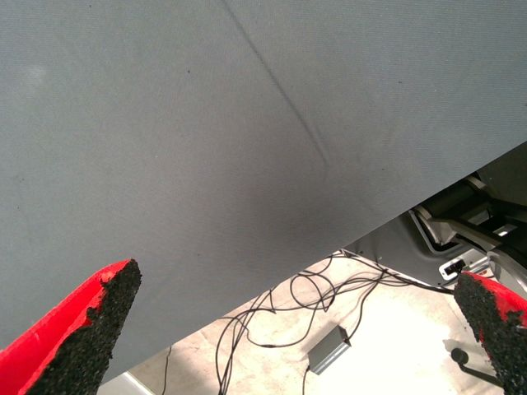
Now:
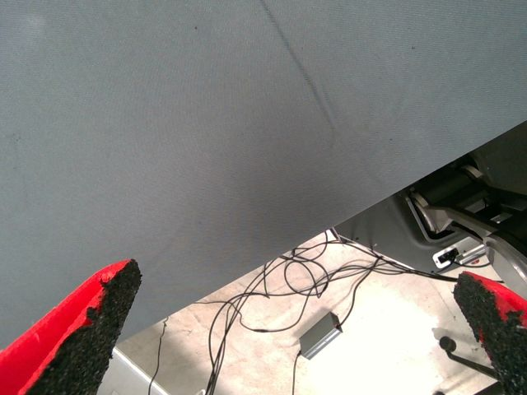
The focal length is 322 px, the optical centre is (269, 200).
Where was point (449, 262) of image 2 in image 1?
[455, 273]
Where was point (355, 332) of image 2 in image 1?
[364, 346]
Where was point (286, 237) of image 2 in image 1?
[286, 266]
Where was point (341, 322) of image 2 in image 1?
[349, 335]
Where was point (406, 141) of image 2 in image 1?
[398, 171]
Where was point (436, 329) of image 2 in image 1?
[446, 341]
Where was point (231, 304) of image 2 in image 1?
[238, 319]
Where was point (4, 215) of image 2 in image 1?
[8, 252]
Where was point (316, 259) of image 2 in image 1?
[322, 273]
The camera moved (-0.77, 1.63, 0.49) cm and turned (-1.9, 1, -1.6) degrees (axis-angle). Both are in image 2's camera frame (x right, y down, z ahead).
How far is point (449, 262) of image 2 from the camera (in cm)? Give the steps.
Match in image 1: (455, 273)
Lens distortion: small
Without the rotation = (455, 273) rotated by (1.9, -1, 1.6) degrees = (444, 266)
Parallax in x = 444 − 449 = -5 px, too small to triangulate
Depth by eye ≈ 94.9 cm
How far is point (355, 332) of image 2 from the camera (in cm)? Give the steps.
Match in image 1: (364, 346)
Lens distortion: small
Without the rotation = (364, 346) rotated by (1.9, -1, 1.6) degrees = (353, 335)
Parallax in y = 335 − 332 = 3 px, too small to triangulate
Depth by eye ≈ 148.8 cm
